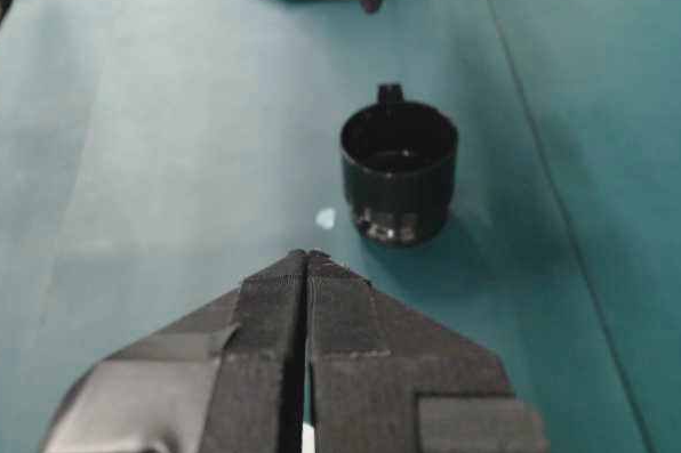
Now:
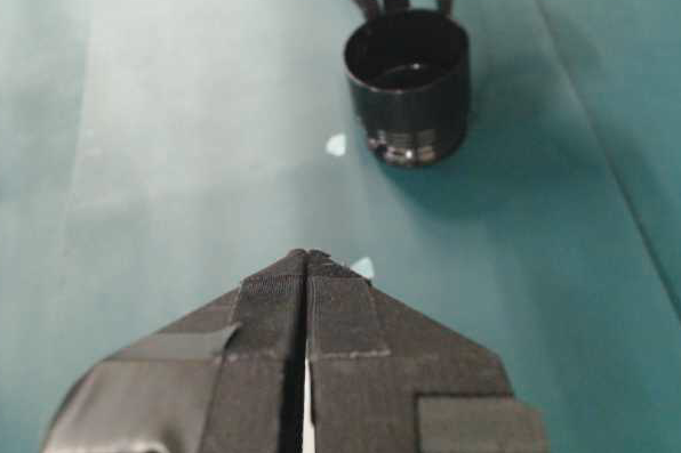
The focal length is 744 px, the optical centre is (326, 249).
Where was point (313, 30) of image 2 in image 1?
[312, 108]
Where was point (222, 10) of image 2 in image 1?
[227, 80]
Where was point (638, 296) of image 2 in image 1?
[596, 391]
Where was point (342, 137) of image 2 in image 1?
[331, 211]
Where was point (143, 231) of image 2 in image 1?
[128, 277]
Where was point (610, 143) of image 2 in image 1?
[580, 246]
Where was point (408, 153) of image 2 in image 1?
[390, 232]
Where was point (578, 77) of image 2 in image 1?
[555, 182]
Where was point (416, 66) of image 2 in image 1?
[406, 153]
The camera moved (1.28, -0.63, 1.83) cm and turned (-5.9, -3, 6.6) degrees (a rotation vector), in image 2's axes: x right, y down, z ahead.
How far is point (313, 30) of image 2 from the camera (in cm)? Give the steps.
Same point in image 1: (312, 108)
Lens distortion: small
With the camera's turn undone = (312, 108) rotated by (5.9, 3, -6.6) degrees = (330, 27)
Parallax in x = 330 - 313 = 17 px
Pixels from centre = 330 - 326 = 4 px
Depth = (focal length × move right - pixels from centre × move ahead) / parallax = (744 × 1.28 - 4 × 1.83) / 17 = (952.32 - 7.32) / 17 = 945 / 17 = 55.6 cm
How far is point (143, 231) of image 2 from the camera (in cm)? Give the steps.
Same point in image 1: (128, 277)
Lens distortion: small
With the camera's turn undone = (128, 277) rotated by (5.9, 3, -6.6) degrees = (169, 221)
Parallax in x = 169 - 143 = 26 px
Pixels from centre = 169 - 326 = -157 px
Depth = (focal length × move right - pixels from centre × move ahead) / parallax = (744 × 1.28 - (-157) × 1.83) / 26 = (952.32 - (-287.31)) / 26 = 1239.63 / 26 = 47.7 cm
